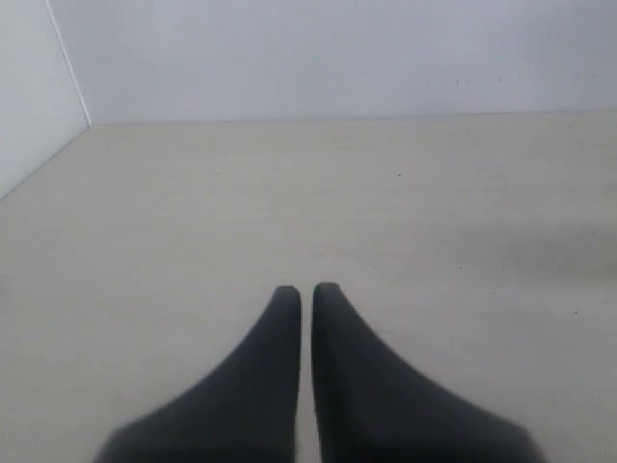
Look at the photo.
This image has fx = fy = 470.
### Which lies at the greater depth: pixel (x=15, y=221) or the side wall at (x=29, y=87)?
the side wall at (x=29, y=87)

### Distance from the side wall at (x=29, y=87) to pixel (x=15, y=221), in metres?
about 0.203 metres

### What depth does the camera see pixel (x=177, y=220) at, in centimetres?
about 48.4 centimetres

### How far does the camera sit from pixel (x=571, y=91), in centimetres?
about 60.7 centimetres

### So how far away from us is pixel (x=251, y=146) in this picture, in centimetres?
about 62.6 centimetres

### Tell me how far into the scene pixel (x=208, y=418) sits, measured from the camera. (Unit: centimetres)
about 5.9 centimetres

